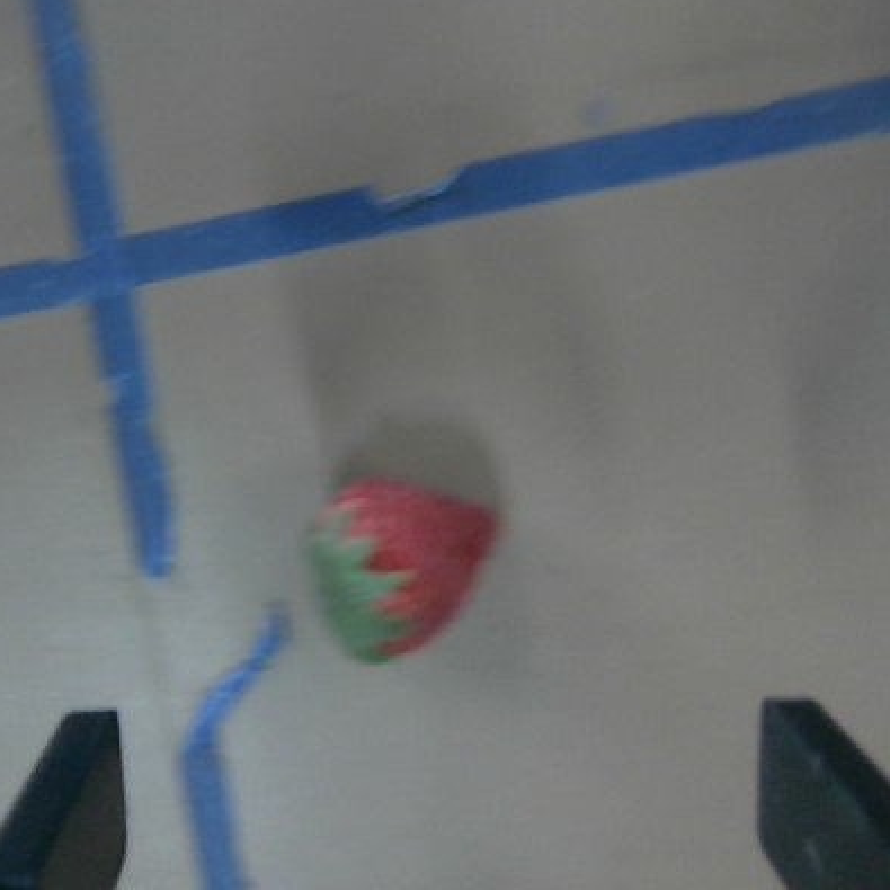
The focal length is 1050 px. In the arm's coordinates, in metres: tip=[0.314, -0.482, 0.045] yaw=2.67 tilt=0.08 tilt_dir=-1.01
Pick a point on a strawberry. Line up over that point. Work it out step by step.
Strawberry: at (399, 550)
Spot straight below the gripper: (435, 623)
Error right in the picture ≈ -0.005 m
Error up in the picture ≈ 0.023 m
Picture right, in the arm's axes = (cos(yaw), sin(yaw)) = (cos(2.67), sin(2.67)) = (-0.891, 0.454)
Picture up, in the arm's axes = (-sin(yaw), cos(yaw)) = (-0.454, -0.891)
Move = error right × picture right + error up × picture up = -0.005 × (-0.891, 0.454) + 0.023 × (-0.454, -0.891) = (-0.006, -0.023) m
Target = tip + move = (0.314, -0.482) + (-0.006, -0.023) = (0.308, -0.505) m
Length of the move = √((-0.006)² + (-0.023)²) = 0.024 m
Lined up before moving (within 0.02 m)? 0.024 ≥ 0.02, so no
